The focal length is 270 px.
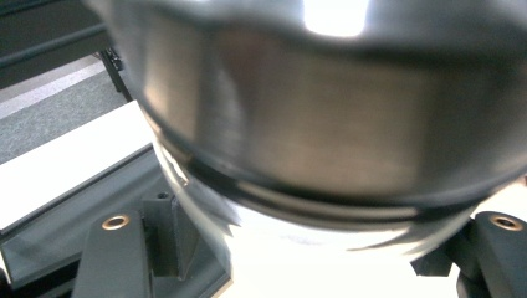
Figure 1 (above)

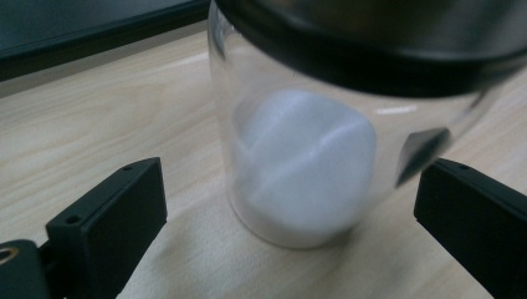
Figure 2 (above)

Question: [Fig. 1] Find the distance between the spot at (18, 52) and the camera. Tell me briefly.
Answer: Estimated at 19 cm.

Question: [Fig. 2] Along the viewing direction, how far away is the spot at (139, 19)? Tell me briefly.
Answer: Around 17 cm.

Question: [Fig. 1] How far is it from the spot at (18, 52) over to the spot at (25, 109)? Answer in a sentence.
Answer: That's roughly 143 cm.

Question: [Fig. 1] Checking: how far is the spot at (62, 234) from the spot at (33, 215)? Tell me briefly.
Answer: About 5 cm.

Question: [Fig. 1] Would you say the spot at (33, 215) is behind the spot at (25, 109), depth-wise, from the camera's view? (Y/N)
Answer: N

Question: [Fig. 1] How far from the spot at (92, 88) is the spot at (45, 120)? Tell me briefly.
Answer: Approximately 26 cm.

